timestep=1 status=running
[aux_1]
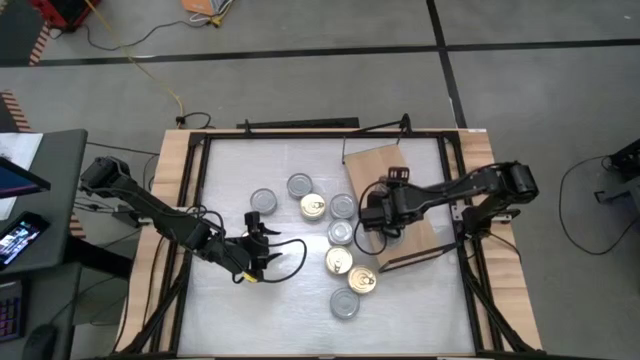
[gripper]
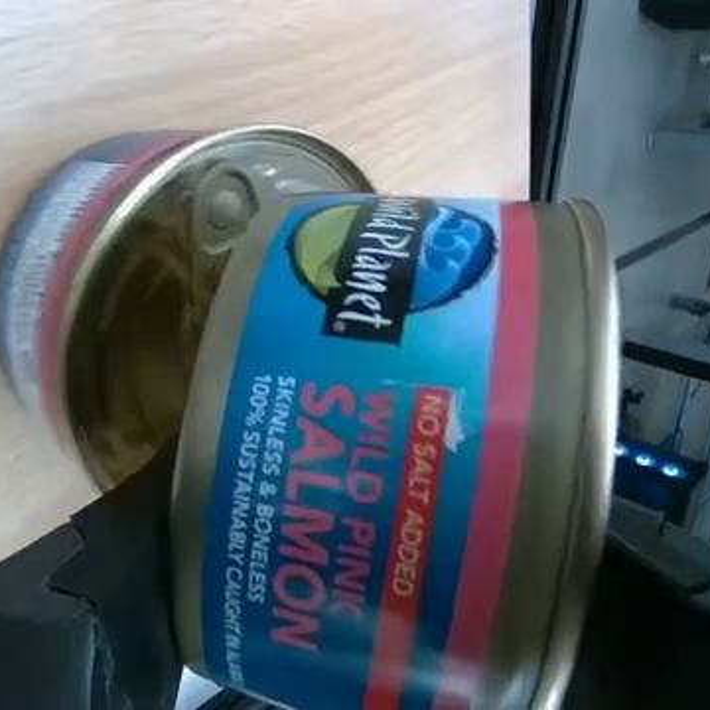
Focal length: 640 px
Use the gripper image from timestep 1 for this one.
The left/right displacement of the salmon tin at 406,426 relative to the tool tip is 0.3 centimeters right.
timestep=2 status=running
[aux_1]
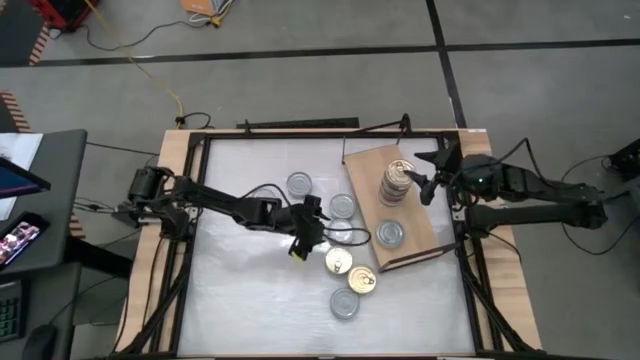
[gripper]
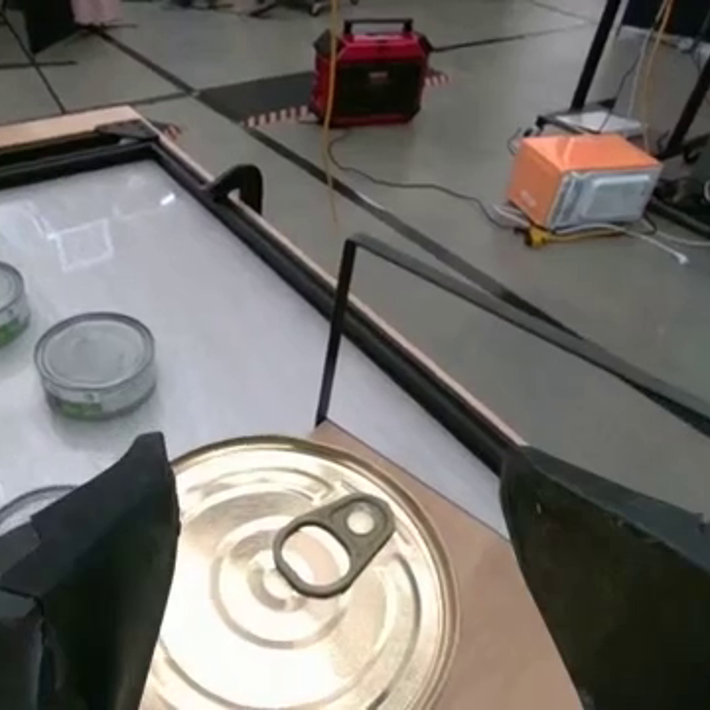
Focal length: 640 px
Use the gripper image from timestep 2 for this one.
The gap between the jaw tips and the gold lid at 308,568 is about 5.1 centimeters.
